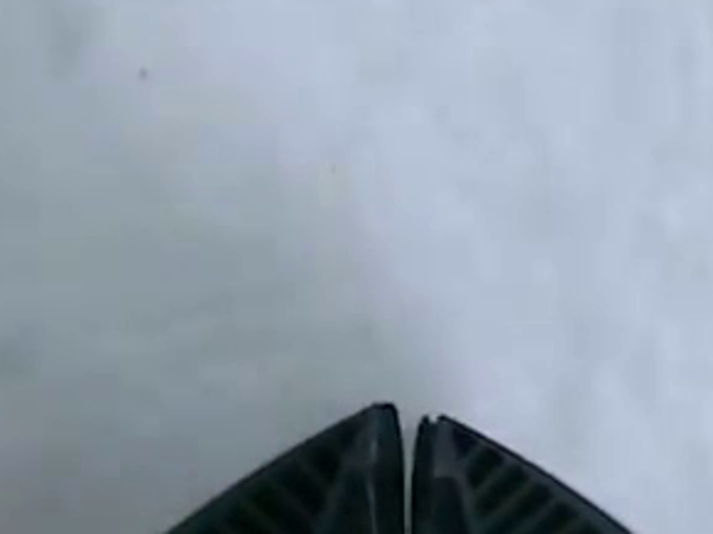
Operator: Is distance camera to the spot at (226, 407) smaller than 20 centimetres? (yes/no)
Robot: Yes
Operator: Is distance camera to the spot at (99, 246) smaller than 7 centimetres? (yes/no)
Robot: No
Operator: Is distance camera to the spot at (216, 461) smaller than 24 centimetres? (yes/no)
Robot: Yes
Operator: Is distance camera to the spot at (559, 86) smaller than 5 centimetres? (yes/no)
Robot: No
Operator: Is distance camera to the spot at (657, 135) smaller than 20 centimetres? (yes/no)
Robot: Yes
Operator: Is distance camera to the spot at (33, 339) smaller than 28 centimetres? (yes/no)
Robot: Yes
